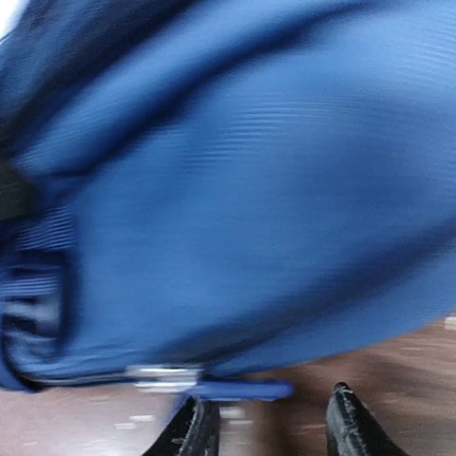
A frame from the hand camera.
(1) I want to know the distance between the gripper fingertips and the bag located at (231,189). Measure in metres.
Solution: The bag located at (231,189) is located 0.068 m from the end effector's fingertips.
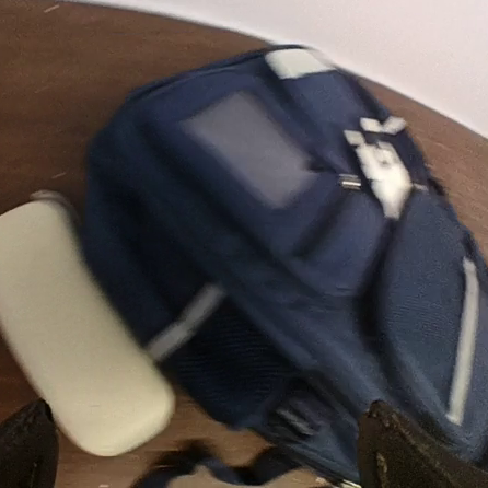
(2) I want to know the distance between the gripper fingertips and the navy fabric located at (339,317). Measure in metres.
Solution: The navy fabric located at (339,317) is located 0.121 m from the end effector's fingertips.
